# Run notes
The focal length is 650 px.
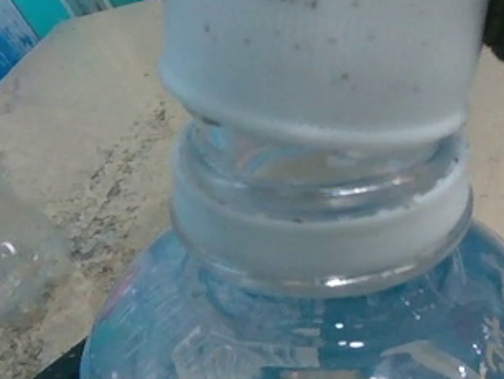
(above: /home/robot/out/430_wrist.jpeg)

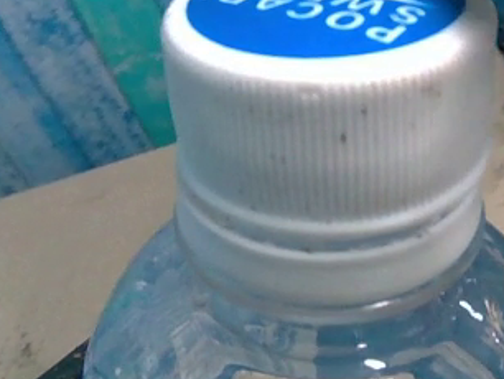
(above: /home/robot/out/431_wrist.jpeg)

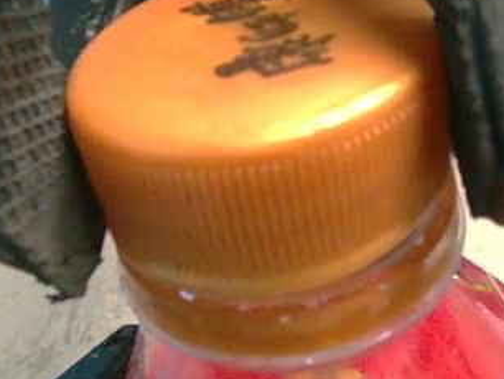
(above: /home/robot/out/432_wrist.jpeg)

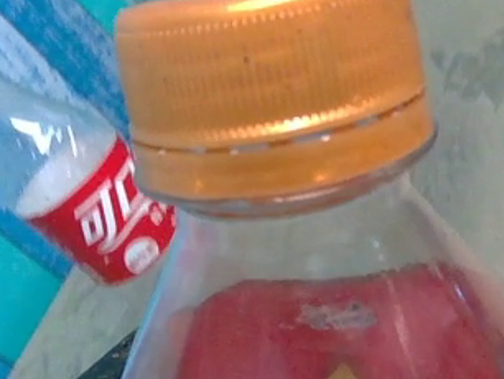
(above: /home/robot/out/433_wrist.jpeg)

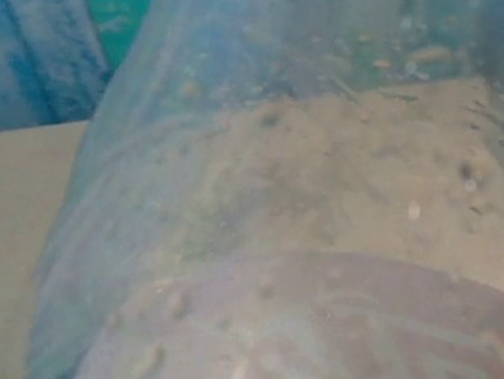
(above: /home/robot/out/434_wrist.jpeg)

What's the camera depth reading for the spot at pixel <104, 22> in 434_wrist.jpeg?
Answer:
67.4 centimeters.
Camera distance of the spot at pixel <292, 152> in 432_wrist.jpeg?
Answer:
4.8 centimeters.
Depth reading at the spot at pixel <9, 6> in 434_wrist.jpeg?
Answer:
67.4 centimeters.
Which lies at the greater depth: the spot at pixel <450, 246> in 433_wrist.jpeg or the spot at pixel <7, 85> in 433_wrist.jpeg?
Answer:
The spot at pixel <7, 85> in 433_wrist.jpeg.
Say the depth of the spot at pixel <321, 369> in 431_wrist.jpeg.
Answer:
6.4 centimeters.
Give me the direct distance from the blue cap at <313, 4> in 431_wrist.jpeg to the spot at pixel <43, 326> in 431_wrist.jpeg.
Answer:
51.0 centimeters.
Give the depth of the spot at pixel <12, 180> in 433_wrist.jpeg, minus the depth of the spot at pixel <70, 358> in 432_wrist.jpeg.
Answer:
-5.4 centimeters.
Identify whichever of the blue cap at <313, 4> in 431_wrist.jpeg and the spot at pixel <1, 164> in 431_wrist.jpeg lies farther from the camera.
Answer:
The spot at pixel <1, 164> in 431_wrist.jpeg.
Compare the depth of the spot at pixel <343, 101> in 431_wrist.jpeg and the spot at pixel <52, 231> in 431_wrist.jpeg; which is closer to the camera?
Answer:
The spot at pixel <343, 101> in 431_wrist.jpeg.
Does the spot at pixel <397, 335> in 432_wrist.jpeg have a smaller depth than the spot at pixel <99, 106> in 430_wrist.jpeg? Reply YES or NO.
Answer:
YES.
